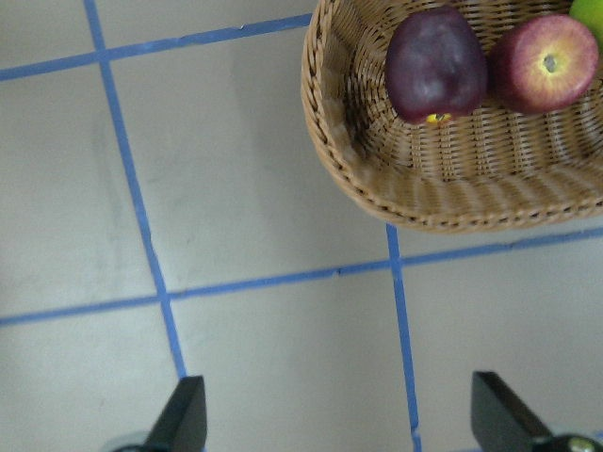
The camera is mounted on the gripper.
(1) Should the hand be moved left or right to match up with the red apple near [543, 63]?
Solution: Right.
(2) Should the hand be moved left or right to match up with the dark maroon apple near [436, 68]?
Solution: Right.
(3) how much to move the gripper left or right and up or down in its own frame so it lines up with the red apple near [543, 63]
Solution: 0.166 meters right, 0.159 meters up.
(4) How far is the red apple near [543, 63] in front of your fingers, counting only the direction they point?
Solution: Approximately 0.184 meters.
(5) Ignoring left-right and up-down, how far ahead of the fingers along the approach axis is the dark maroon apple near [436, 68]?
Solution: Approximately 0.178 meters.
